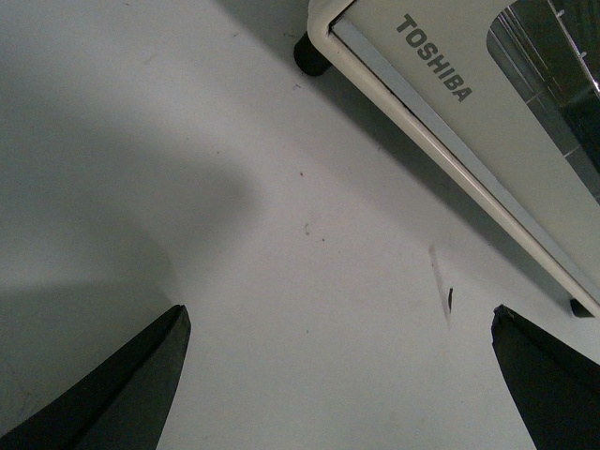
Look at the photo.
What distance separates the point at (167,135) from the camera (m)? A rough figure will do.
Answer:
Depth: 0.12 metres.
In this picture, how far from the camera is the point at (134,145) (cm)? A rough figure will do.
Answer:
11 centimetres from the camera.
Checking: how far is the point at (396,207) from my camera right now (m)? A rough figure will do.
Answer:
Looks like 0.19 metres.
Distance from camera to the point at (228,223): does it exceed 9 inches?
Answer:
no
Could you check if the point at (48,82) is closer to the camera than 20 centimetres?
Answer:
yes
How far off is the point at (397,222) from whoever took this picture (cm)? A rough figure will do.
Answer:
Depth: 19 centimetres.
